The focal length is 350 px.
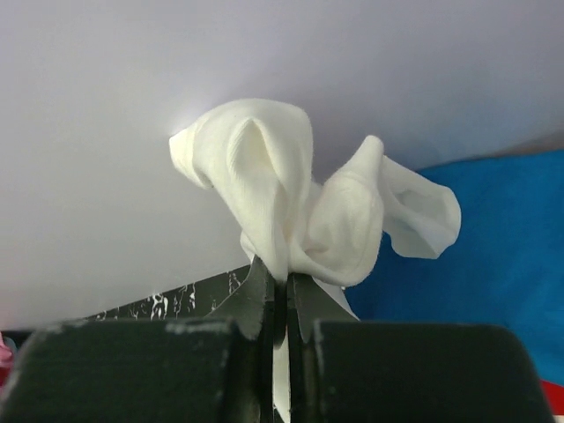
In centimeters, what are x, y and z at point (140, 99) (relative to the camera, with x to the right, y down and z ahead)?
(-10.0, -8.0, 23.6)

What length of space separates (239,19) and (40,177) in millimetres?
222

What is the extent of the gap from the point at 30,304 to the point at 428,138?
2.221 ft

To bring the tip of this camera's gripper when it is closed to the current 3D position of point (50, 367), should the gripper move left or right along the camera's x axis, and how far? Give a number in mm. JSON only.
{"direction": "left", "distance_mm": 20}

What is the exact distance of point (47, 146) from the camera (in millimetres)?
261

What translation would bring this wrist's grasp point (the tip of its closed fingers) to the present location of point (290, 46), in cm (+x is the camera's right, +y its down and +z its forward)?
(0.5, -12.6, 6.8)

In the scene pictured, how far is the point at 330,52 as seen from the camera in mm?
226

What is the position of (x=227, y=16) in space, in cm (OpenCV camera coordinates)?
(-3.3, -11.2, 19.3)

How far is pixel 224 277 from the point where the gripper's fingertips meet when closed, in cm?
44.8

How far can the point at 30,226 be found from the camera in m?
0.36

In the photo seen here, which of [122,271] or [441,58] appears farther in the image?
[122,271]

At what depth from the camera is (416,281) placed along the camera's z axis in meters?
0.33

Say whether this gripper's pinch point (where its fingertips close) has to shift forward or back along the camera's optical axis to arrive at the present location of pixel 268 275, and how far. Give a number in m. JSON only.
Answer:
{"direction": "back", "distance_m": 0.037}

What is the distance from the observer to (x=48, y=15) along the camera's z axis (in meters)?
0.18

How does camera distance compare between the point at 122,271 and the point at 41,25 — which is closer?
the point at 41,25

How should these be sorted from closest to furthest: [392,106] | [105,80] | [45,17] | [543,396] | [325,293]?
1. [543,396]
2. [325,293]
3. [45,17]
4. [105,80]
5. [392,106]

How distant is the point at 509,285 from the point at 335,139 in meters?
0.19

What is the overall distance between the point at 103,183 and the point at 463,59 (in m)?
0.32

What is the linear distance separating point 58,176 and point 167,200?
0.324ft

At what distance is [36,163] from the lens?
0.28 metres

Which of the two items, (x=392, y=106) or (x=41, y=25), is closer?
(x=41, y=25)

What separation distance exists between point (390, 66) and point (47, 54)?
217mm

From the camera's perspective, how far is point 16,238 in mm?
379

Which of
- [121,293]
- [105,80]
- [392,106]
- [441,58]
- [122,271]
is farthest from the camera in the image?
[121,293]

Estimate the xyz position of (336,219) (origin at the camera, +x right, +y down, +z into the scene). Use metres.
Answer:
(0.019, 0.002, 0.130)

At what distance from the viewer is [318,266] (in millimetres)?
115

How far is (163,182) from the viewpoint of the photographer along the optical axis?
0.33 metres
